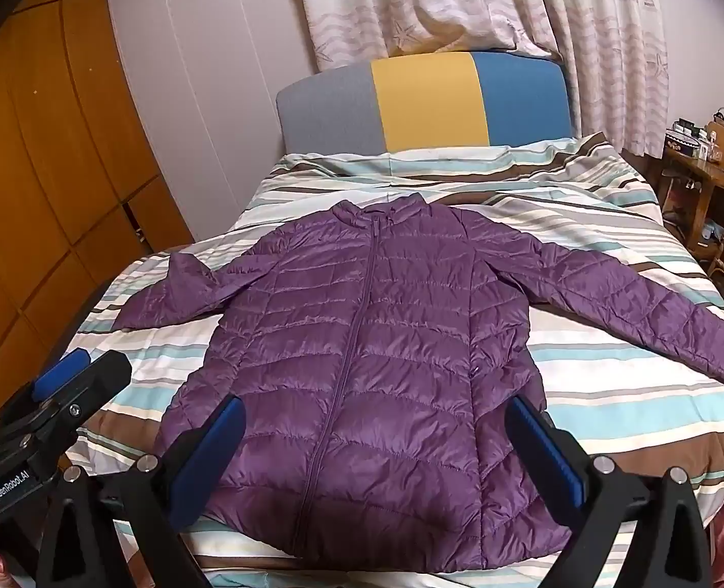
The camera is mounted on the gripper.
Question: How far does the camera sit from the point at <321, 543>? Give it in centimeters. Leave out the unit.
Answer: 19.7

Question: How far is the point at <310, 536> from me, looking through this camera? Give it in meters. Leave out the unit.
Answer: 0.202

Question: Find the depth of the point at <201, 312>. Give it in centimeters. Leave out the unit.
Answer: 50.9

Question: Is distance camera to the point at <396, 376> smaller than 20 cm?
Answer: No.

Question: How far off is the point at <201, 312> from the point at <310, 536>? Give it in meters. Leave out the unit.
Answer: 0.426

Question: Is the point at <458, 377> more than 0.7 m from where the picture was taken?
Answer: No.

